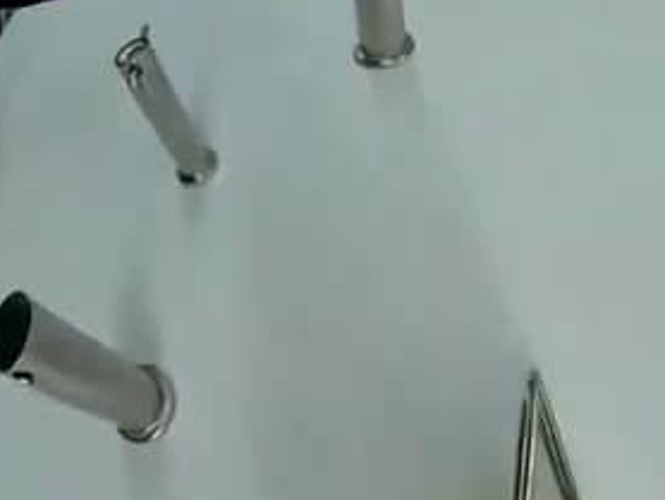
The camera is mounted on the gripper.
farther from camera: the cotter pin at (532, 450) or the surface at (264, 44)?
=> surface at (264, 44)
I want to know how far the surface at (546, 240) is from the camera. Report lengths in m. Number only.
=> 0.151
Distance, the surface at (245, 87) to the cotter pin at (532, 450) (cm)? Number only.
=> 19.0
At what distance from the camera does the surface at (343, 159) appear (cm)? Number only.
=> 18.7
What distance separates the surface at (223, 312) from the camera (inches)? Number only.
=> 6.5
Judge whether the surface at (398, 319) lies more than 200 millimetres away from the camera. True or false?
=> False.
